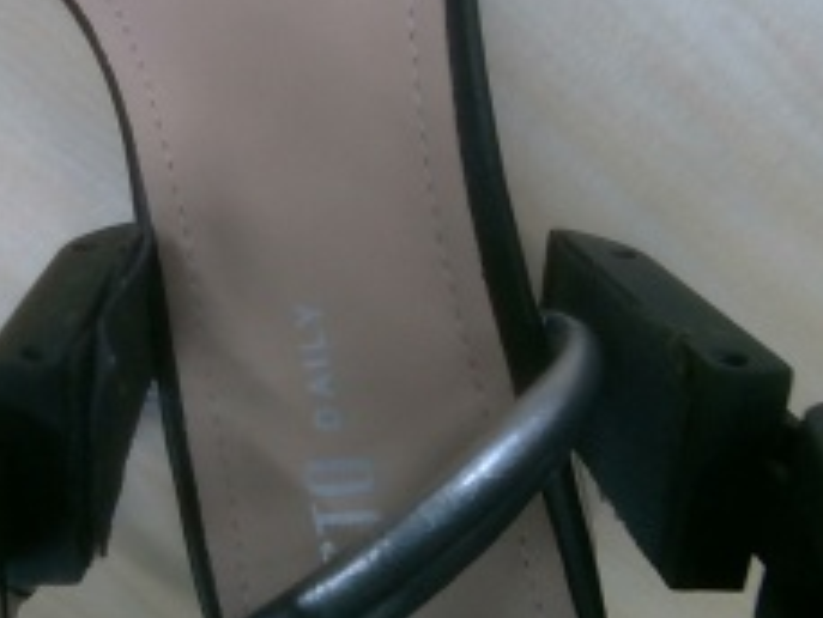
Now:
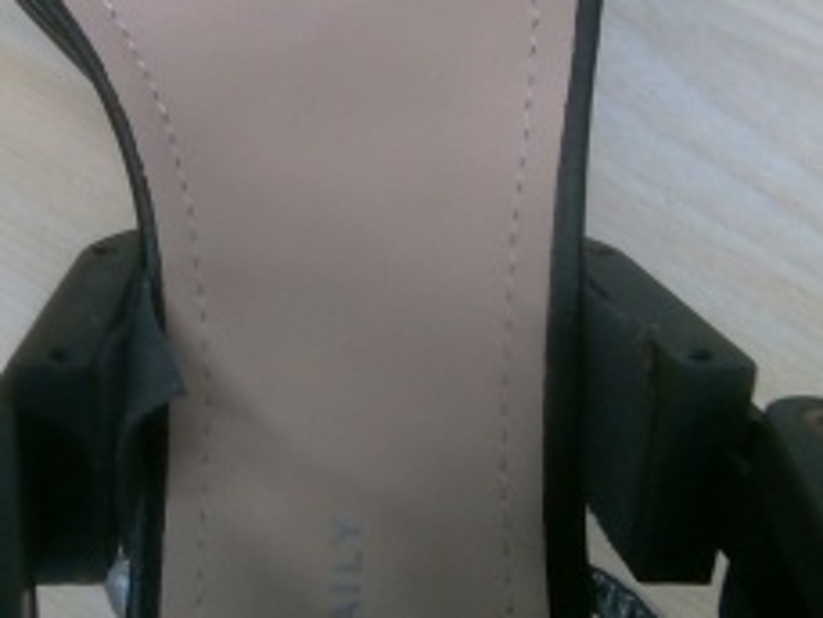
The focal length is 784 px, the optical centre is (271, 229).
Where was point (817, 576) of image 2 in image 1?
on the gripper
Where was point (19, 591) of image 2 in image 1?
on the gripper
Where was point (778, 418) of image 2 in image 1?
on the gripper
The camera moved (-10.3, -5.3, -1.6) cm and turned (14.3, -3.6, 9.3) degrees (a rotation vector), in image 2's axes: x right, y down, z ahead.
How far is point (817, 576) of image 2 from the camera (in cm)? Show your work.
Match in image 1: it moves with the camera, so can't triangulate
Estimated depth ≈ 5.5 cm
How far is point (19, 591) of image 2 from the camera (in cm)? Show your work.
Match in image 1: it moves with the camera, so can't triangulate
Estimated depth ≈ 5.0 cm
